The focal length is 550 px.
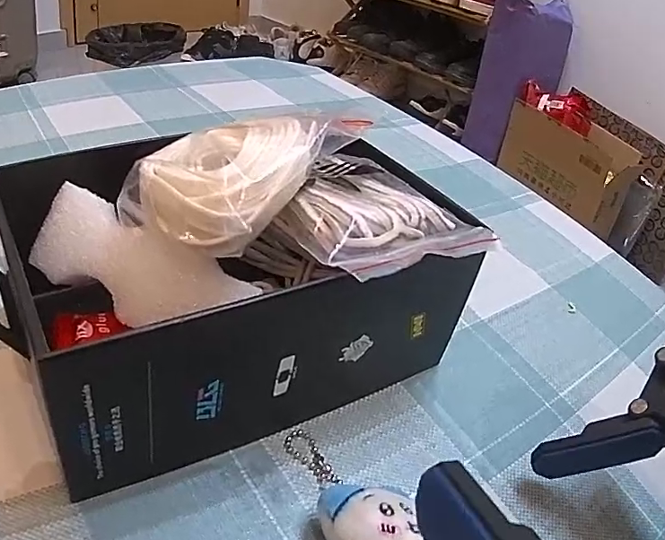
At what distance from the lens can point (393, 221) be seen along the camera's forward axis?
0.201 m

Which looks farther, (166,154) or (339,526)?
(166,154)

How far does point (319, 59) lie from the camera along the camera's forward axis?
1997mm

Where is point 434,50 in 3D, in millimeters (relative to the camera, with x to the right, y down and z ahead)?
(342, -663, 1589)

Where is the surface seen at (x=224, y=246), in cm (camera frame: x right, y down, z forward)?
(-3.4, -0.8, 17.4)

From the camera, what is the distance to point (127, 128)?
16.33 inches

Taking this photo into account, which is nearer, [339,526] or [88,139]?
[339,526]

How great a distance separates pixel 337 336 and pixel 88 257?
0.313ft

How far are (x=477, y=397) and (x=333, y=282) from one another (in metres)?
0.117

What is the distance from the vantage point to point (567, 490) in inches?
8.45

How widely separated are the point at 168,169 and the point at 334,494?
4.87 inches

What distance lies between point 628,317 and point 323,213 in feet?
0.831

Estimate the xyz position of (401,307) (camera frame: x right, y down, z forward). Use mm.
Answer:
(26, 14, 207)

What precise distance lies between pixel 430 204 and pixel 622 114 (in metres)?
1.452

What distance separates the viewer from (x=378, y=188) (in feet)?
0.731

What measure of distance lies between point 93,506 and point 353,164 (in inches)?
6.77

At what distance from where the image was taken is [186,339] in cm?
14.8

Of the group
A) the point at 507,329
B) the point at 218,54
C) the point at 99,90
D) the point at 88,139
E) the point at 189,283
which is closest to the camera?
the point at 189,283

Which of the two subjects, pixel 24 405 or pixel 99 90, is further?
pixel 99 90

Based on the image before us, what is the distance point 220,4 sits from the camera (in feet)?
8.090

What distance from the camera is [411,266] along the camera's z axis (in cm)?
19.5

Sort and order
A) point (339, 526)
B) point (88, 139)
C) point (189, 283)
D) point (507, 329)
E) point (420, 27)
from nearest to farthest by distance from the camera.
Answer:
point (339, 526) → point (189, 283) → point (507, 329) → point (88, 139) → point (420, 27)

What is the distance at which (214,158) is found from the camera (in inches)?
7.32
